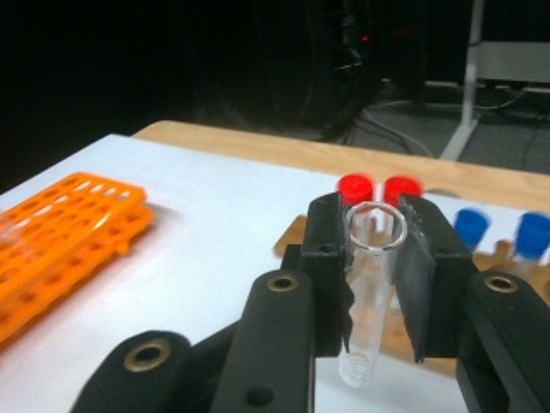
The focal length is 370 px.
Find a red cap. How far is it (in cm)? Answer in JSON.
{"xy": [354, 184], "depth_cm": 20.0}
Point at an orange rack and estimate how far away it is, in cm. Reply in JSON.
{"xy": [38, 248], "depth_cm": 32.6}
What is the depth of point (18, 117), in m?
1.009
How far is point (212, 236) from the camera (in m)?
0.386
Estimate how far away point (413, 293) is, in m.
0.083
